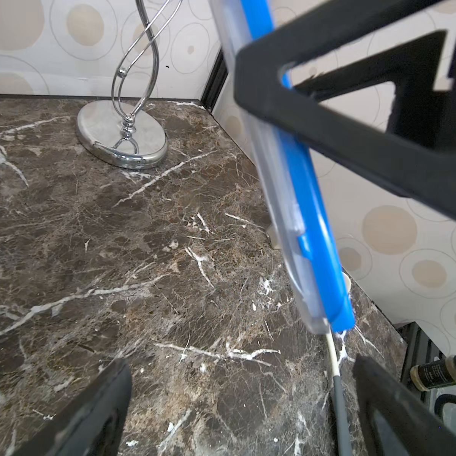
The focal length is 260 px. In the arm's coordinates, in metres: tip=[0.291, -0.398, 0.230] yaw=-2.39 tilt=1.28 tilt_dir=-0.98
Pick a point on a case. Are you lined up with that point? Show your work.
Case: pixel (309, 237)
Where the gripper would land if lowered straight down: (127, 442)
Error right in the image ≈ 0.004 m
Error up in the image ≈ 0.031 m
Image right, in the arm's axes = (cos(yaw), sin(yaw)) = (cos(-2.39), sin(-2.39)) = (-0.731, -0.683)
Image up, in the arm's axes = (-sin(yaw), cos(yaw)) = (0.683, -0.731)
Move = error right × image right + error up × image up = 0.004 × (-0.731, -0.683) + 0.031 × (0.683, -0.731) = (0.018, -0.025) m
Target = tip + move = (0.291, -0.398) + (0.018, -0.025) = (0.309, -0.423) m
Distance to move = √(0.018² + (-0.025)²) = 0.031 m
Lined up (within 0.02 m)? 0.031 ≥ 0.02, so no
